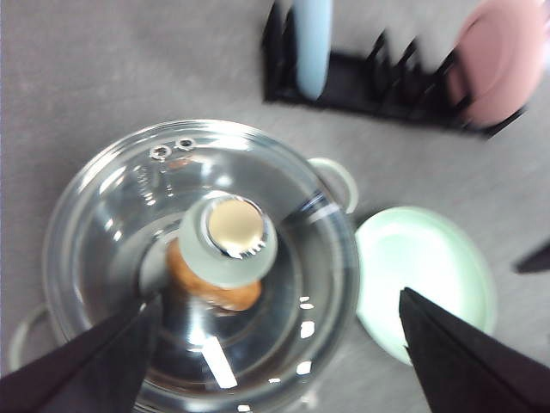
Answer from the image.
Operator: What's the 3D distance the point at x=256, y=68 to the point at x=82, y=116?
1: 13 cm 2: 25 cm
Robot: 2
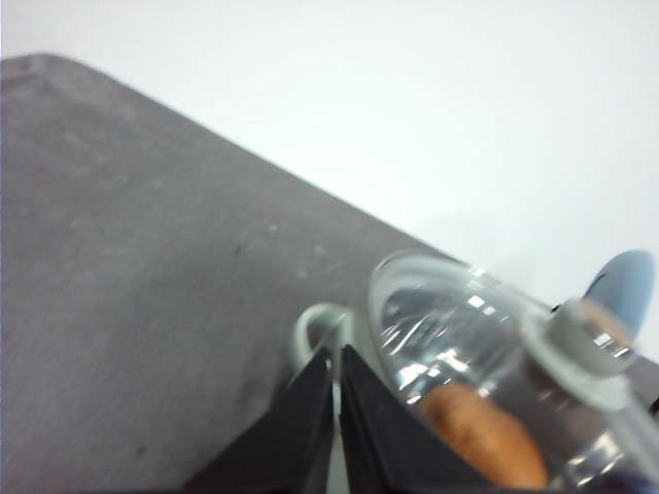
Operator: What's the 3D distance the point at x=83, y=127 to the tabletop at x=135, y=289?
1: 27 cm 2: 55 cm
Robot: 1
